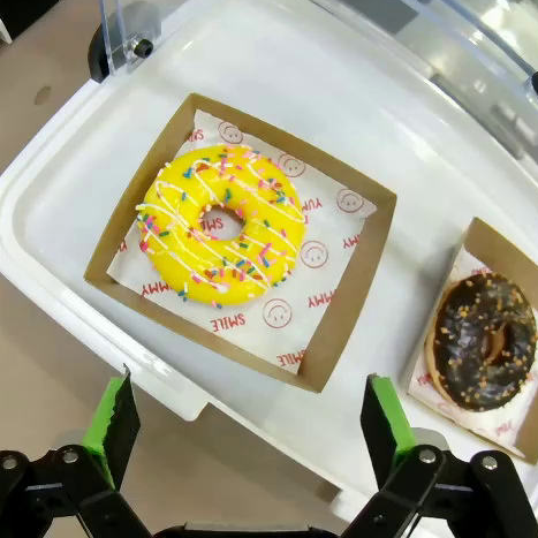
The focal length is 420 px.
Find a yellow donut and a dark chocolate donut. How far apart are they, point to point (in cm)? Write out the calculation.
Yellow donut: at (210, 270), depth: about 21.4 cm
Dark chocolate donut: at (482, 341), depth: about 23.1 cm
Difference in the image plane: about 17.4 cm
Depth difference = 23.1 - 21.4 = 1.7 cm
Distance = sqrt(difference in the image plane^2 + depth difference^2) = sqrt(17.4^2 + 1.7^2) = 17.5 cm
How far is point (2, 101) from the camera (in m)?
0.254
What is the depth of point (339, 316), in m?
0.237
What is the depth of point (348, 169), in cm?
24.3
